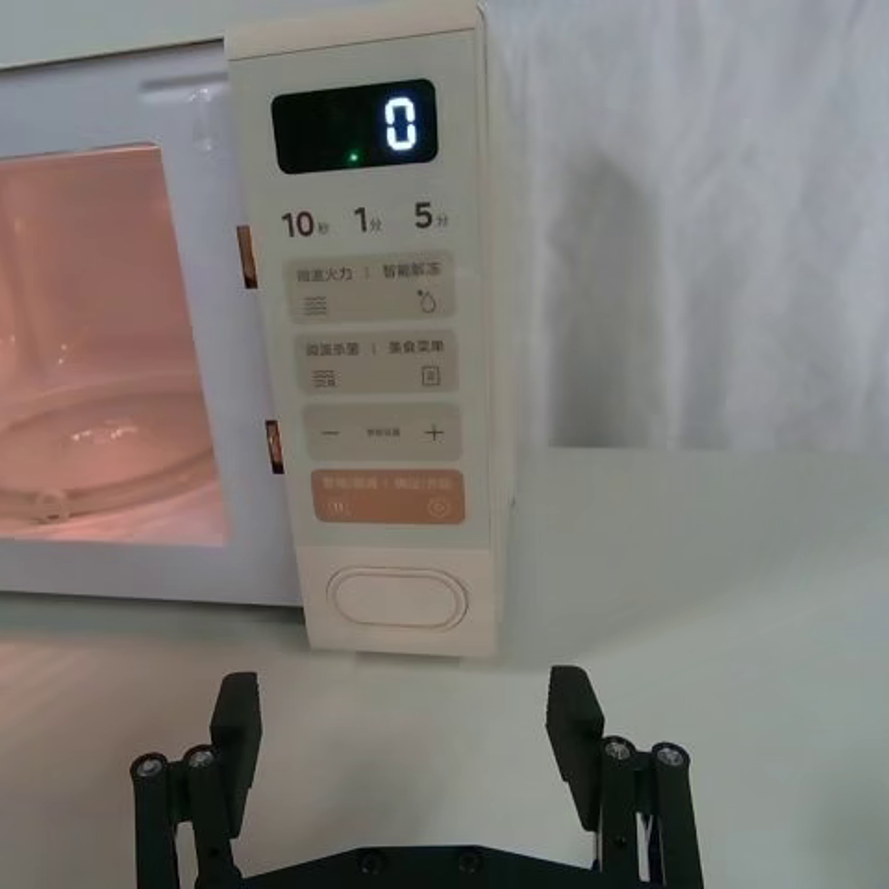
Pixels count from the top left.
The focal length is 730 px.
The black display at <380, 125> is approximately 2.3 cm in width.
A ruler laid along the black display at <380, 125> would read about 5.1 cm.
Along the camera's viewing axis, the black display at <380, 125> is 22.6 cm out.
